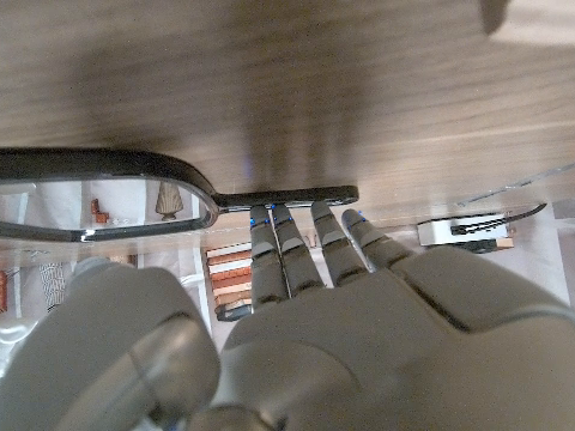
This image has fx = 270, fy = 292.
- Give the depth of the surface at (315,85) relative to the camera. Report lengths in centimetres. No need to be exact.
- 8 centimetres, roughly.
- State how much farther from the camera the surface at (500,109) is than the surface at (448,73). Report lengths in centimetres. No need to be exact.
- That's about 3 centimetres.
- What is the distance between the surface at (500,109) and the surface at (388,144), measured point to point, in centimetres? No need to be exact.
- Estimated: 4 centimetres.
- Camera-wise, the surface at (241,246) or the surface at (388,144), which is closer?
- It's the surface at (388,144).
- What's the camera depth reading for the surface at (556,254), in centimetres? No need to be exact.
- 57 centimetres, roughly.
